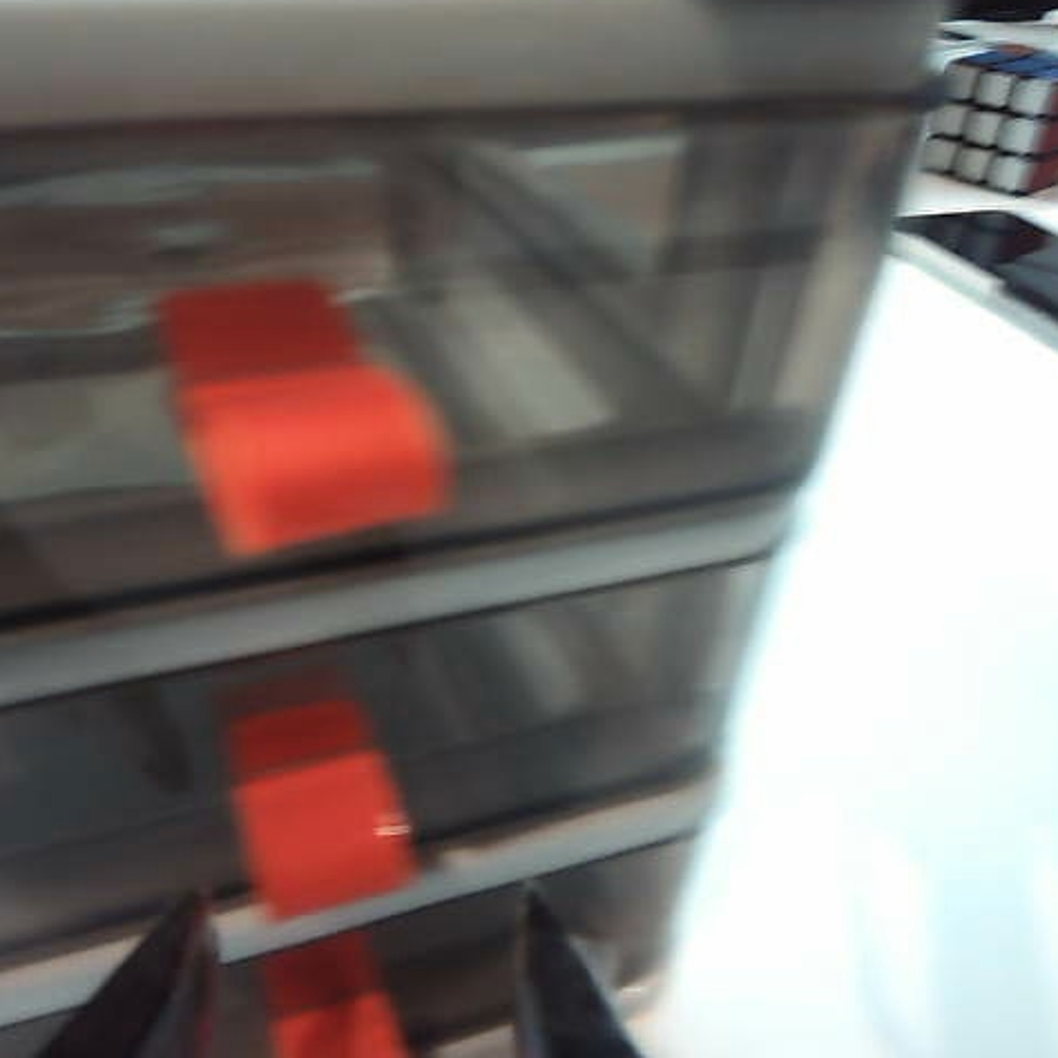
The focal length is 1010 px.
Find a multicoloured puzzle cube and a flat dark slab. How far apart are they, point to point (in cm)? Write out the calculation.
Multicoloured puzzle cube: pixel (1010, 112), depth: about 51.8 cm
Flat dark slab: pixel (1047, 268), depth: about 44.0 cm
Difference in the image plane: about 10.3 cm
Depth difference = 51.8 - 44.0 = 7.8 cm
Straight-line distance = sqrt(difference in the image plane^2 + depth difference^2) = sqrt(10.3^2 + 7.8^2) = 12.9 cm
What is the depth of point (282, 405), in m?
0.08
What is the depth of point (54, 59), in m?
0.07
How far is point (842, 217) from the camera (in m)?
0.10
